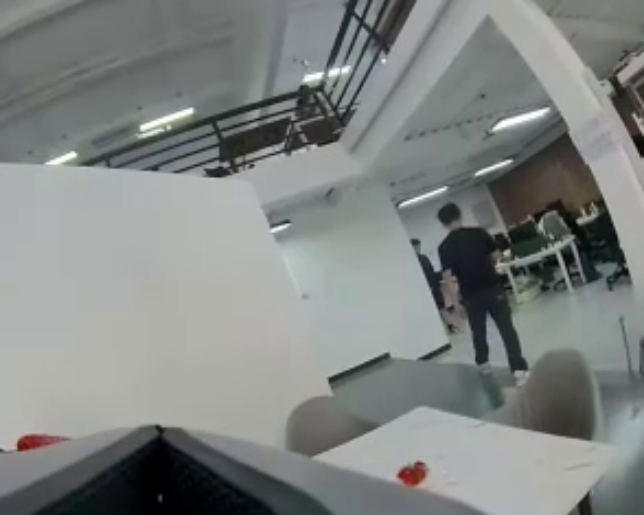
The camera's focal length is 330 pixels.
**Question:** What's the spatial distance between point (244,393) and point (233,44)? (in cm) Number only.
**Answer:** 633

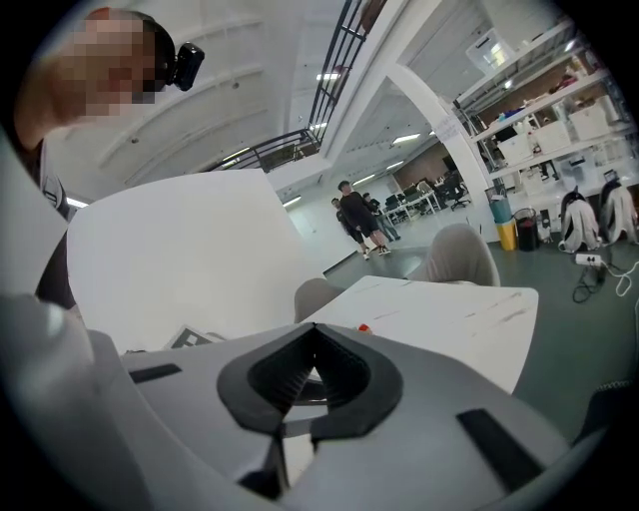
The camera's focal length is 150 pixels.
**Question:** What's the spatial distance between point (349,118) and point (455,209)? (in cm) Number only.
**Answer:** 413

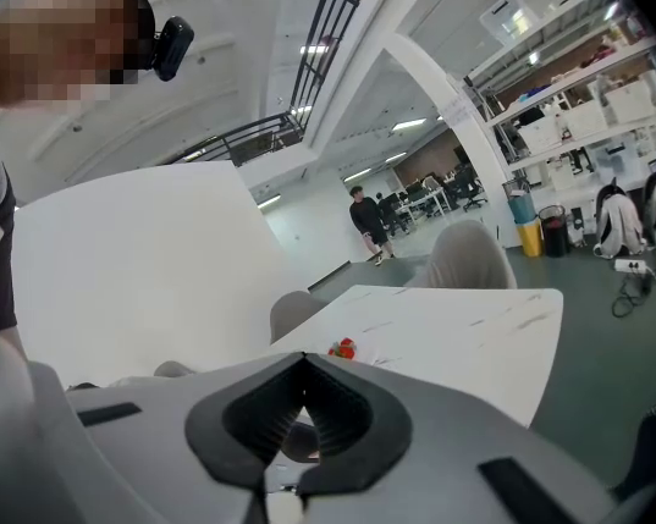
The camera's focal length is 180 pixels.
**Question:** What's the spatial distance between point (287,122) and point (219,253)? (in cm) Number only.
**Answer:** 379

